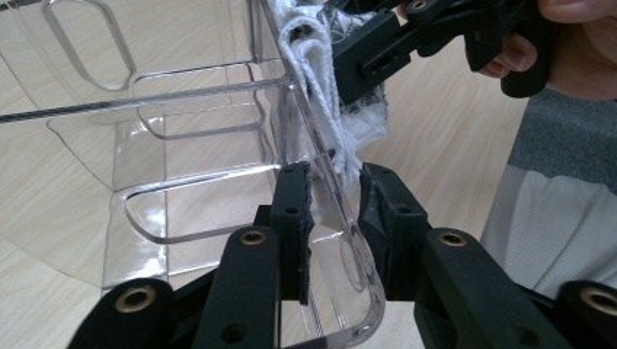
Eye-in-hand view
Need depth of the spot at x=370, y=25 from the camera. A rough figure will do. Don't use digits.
twelve centimetres
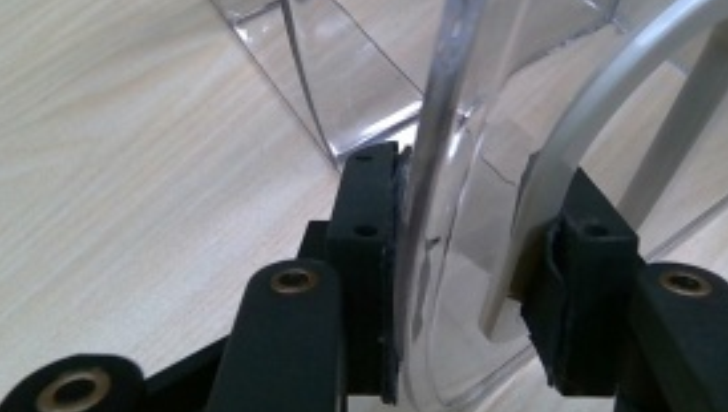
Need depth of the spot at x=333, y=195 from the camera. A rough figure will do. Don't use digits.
eighteen centimetres
